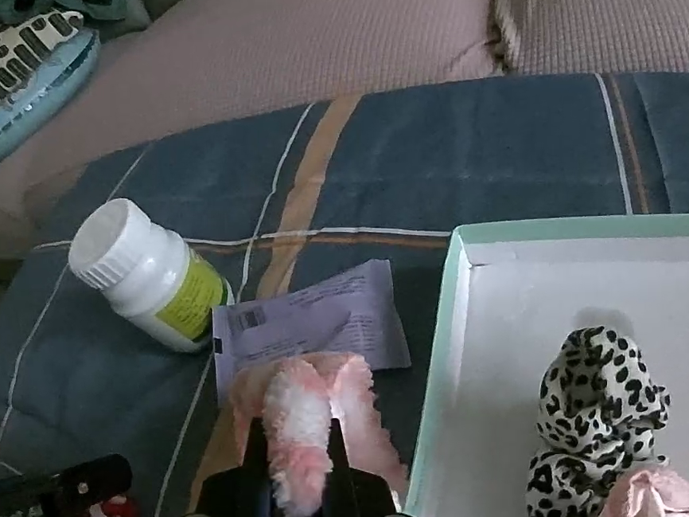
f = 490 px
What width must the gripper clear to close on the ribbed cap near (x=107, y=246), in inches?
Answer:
Around 1.9 in across.
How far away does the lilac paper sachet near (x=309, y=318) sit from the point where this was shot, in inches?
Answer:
Estimated at 9.8 in.
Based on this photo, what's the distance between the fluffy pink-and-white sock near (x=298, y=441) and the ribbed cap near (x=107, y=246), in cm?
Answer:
Estimated: 17.1 cm.
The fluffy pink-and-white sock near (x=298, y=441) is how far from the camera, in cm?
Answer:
Estimated at 10.5 cm.
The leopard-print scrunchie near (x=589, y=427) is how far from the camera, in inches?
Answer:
The depth is 5.3 in.
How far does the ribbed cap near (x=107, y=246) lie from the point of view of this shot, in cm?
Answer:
It's about 23.6 cm away.
